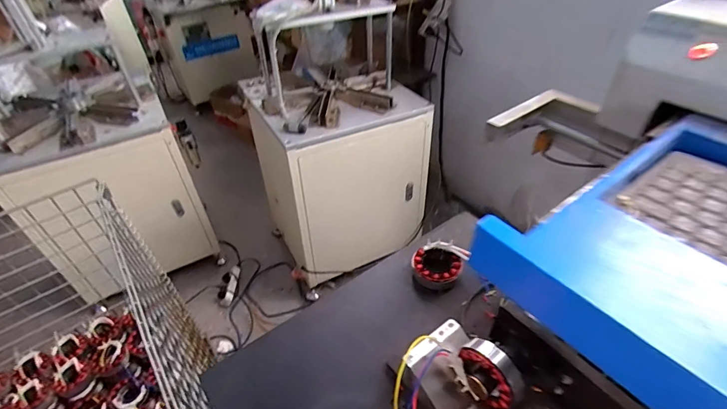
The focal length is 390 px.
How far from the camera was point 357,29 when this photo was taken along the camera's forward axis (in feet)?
5.122

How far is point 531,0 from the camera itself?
141.7 cm

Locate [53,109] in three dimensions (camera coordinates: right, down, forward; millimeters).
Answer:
(-1160, -355, 1443)

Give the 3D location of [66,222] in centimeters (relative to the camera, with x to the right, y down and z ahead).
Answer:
(-73.5, 4.5, 95.6)

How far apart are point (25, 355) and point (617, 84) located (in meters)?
1.448

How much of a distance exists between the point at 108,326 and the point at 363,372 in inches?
36.31

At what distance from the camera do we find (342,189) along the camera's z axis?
1392 mm

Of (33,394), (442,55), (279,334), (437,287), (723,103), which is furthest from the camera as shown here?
(442,55)

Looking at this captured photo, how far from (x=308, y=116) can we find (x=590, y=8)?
1.016m

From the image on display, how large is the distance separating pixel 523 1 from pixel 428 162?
0.693 meters

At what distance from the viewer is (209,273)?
1717mm

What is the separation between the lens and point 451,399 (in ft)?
1.706

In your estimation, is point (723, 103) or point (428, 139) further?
point (428, 139)

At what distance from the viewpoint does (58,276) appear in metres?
0.992

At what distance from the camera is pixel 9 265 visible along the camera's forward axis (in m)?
0.916

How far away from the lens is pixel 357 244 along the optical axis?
60.64 inches

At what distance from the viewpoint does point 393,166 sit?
142.0 cm

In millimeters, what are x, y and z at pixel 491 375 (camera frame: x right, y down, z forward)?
(156, 210, 472)

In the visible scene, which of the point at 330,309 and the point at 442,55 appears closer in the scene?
the point at 330,309

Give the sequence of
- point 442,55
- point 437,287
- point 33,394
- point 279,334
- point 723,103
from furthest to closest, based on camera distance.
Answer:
1. point 442,55
2. point 33,394
3. point 437,287
4. point 279,334
5. point 723,103

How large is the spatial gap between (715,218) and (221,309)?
160.3 centimetres

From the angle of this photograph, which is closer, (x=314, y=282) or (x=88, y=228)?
(x=88, y=228)

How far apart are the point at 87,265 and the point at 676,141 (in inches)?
48.88
